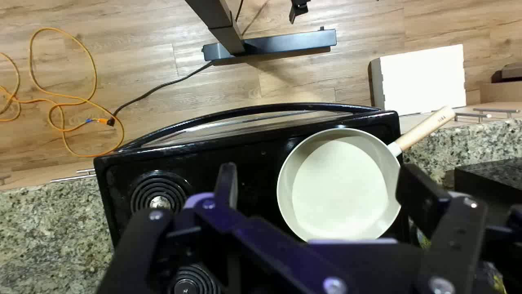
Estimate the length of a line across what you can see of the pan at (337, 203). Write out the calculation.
Physical span ≈ 24.5 cm
Edge pixels: (360, 130), (381, 234)
Span in pixels = √((381 − 360)² + (234 − 130)²) = 106 px
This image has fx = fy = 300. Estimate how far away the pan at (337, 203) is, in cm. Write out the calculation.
Distance from the camera = focal length × physical span / span in pixels = 300 × 24.5 / 106 = 69.3 cm
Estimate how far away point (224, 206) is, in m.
0.12
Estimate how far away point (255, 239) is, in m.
0.09
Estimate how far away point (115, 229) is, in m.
0.76
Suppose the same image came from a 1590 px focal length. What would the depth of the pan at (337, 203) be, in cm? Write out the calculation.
Distance from the camera = focal length × physical span / span in pixels = 1590 × 24.5 / 106 = 367.5 cm
